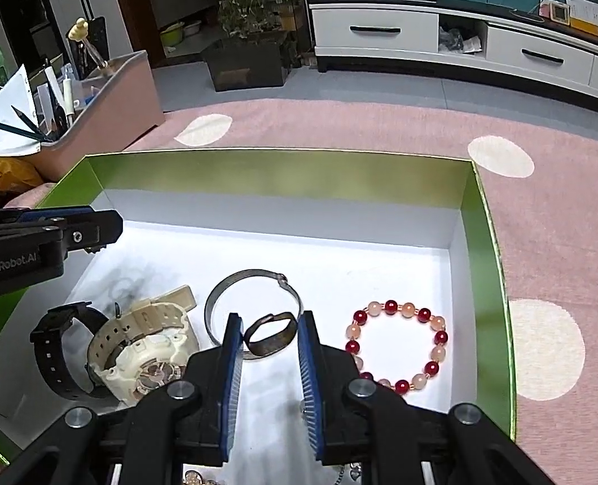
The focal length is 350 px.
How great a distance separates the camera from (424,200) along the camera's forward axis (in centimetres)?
19.9

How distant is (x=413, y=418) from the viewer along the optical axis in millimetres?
68

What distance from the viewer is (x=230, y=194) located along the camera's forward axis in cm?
23.0

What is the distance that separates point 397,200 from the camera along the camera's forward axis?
20.4 centimetres

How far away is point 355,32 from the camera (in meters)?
1.42

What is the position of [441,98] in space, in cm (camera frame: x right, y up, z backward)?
(63.6, 62.5, -134.3)

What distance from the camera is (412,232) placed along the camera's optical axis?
21.9 centimetres

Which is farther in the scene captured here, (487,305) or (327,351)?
(487,305)

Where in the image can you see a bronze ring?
(271,332)

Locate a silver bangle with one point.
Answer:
[253,289]

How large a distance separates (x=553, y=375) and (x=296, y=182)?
199 millimetres

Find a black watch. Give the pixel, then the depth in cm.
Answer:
(64, 354), 13.8 cm

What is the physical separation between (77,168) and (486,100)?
162.0cm

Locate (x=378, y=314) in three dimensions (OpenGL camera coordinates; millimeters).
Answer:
(47, -42, -196)

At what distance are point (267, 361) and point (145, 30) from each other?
2.80m

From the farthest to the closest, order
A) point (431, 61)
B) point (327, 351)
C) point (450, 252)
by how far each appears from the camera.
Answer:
1. point (431, 61)
2. point (450, 252)
3. point (327, 351)

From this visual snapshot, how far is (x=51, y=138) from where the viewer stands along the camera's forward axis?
0.31 meters

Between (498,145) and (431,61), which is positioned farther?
(431,61)

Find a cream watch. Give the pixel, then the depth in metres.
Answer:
(143,354), 0.148 metres

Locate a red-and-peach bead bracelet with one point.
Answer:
[396,348]

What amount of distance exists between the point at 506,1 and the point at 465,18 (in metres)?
0.36

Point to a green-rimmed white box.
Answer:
[487,230]

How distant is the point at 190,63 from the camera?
6.937 ft
